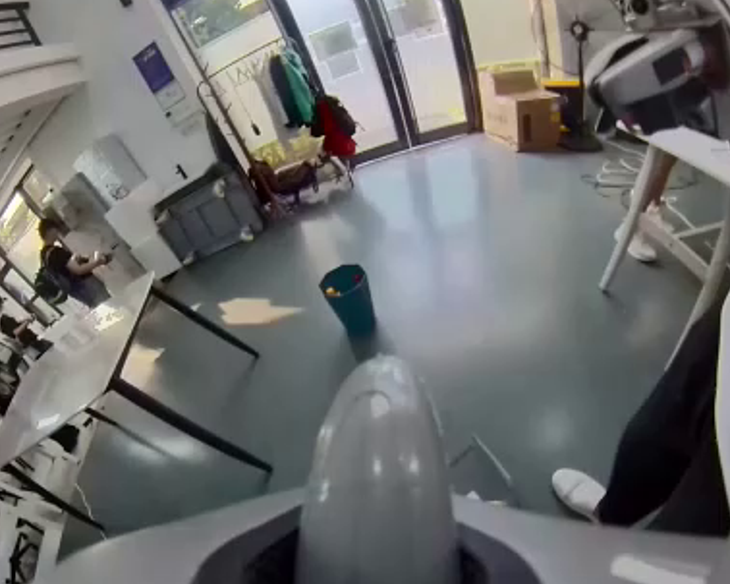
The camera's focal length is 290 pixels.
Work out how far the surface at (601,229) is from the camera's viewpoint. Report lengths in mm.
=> 1373
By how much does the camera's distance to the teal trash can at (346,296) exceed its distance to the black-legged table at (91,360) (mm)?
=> 558
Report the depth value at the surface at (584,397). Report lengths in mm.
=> 819
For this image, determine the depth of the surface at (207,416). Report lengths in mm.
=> 1237
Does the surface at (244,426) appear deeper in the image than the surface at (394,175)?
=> nope
